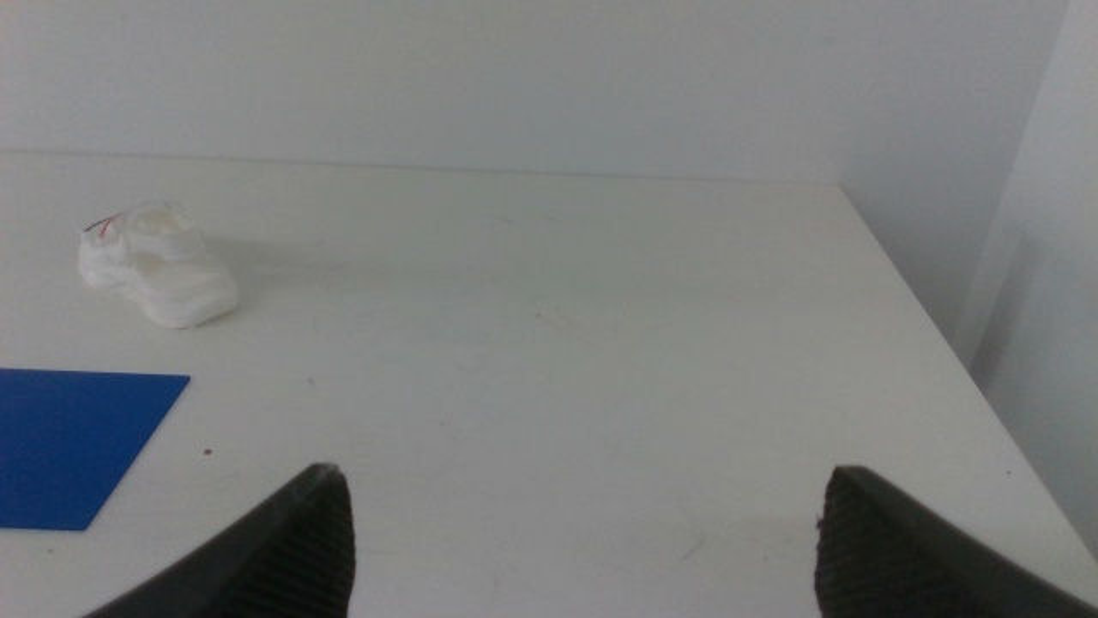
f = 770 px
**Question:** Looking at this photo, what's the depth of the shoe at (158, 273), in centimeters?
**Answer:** about 43.8 centimeters

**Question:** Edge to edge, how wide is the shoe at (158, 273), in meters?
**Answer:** about 0.052 meters

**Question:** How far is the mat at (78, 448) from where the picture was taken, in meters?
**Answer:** about 0.343 meters

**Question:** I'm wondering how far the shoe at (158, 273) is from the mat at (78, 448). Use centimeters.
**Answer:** about 12.6 centimeters

